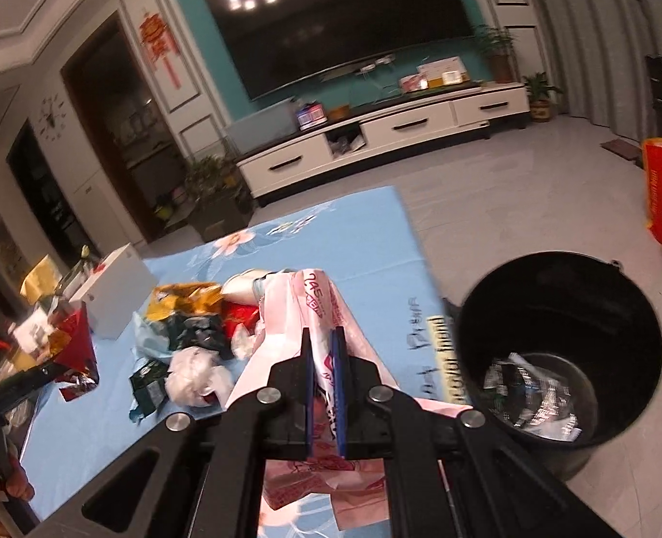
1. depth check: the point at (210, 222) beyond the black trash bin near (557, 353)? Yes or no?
yes
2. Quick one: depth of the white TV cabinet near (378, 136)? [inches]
66.6
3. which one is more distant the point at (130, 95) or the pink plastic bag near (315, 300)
point at (130, 95)
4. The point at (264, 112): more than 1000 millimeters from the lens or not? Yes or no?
yes
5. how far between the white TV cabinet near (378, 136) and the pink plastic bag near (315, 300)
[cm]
180.0
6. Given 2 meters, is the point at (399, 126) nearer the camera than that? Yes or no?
yes
